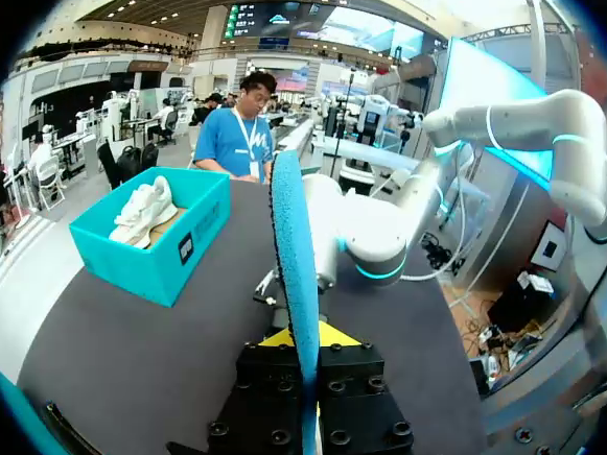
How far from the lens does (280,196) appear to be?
0.067 metres

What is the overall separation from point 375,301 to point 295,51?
7243 millimetres

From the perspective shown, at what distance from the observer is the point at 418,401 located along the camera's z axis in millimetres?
258

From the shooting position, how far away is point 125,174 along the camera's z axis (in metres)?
1.055

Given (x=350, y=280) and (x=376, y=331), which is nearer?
(x=376, y=331)

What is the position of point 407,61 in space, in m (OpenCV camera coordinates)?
(2.824, -4.699, 4.326)

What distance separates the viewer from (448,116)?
391mm

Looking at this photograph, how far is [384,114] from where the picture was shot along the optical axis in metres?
2.328

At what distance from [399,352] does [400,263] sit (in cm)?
18.4

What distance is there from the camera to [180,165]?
3.127 m

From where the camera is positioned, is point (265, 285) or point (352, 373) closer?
point (352, 373)

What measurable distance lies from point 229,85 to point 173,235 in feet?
23.677

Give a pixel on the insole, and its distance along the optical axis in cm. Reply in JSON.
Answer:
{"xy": [296, 265], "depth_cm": 6.7}

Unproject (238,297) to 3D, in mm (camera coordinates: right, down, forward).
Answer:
(-132, 141, 418)

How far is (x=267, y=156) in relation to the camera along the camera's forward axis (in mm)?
1380

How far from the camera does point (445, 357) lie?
13.22 inches

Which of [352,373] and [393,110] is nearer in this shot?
[352,373]

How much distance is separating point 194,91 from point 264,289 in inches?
305.95
